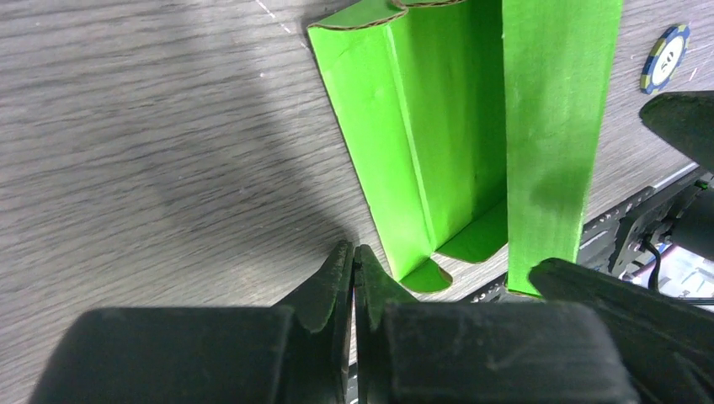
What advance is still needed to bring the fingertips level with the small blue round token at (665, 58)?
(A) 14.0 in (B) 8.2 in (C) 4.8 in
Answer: (C) 4.8 in
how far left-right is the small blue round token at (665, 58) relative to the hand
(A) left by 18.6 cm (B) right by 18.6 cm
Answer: (B) right by 18.6 cm
